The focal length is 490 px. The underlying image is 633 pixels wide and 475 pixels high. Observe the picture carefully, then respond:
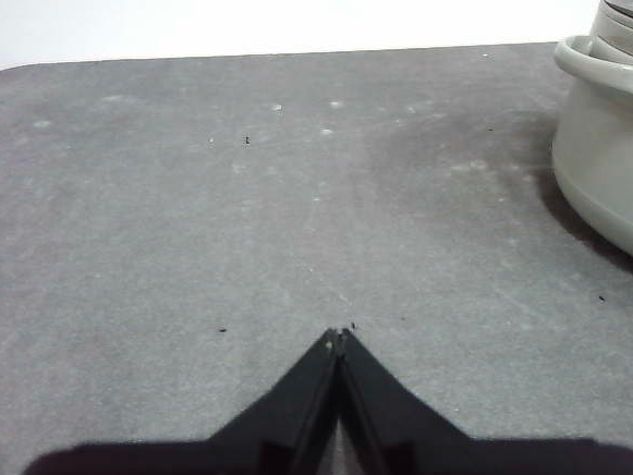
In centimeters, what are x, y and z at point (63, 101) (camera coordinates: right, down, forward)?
(-28.2, -15.1, 57.0)

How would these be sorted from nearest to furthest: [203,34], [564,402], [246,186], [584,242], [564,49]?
1. [564,402]
2. [564,49]
3. [584,242]
4. [246,186]
5. [203,34]

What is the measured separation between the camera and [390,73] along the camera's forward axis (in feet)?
2.044

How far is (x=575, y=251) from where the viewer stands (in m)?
0.320

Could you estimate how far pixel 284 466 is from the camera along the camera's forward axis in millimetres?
66

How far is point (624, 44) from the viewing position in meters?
0.263

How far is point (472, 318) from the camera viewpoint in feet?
0.899

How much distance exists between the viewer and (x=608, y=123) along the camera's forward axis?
0.915 feet

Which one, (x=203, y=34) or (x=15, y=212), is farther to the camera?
(x=203, y=34)

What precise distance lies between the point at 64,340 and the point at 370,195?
228 mm

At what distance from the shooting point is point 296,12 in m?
0.683

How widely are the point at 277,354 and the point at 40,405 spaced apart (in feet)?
0.371

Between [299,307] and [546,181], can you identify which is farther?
[546,181]

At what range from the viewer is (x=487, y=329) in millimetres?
267

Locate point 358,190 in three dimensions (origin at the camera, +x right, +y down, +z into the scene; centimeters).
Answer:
(3.4, -3.8, 39.3)

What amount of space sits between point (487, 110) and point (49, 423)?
1.544 feet

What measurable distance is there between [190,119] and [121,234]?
0.675ft

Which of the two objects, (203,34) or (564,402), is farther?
(203,34)

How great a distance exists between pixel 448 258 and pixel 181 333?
0.170m

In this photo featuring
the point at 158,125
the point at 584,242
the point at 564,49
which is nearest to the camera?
the point at 564,49

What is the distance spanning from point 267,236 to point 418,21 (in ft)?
1.646

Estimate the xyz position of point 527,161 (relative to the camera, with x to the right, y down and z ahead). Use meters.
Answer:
(0.183, -0.065, 0.423)

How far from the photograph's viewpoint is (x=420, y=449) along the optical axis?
0.180 ft
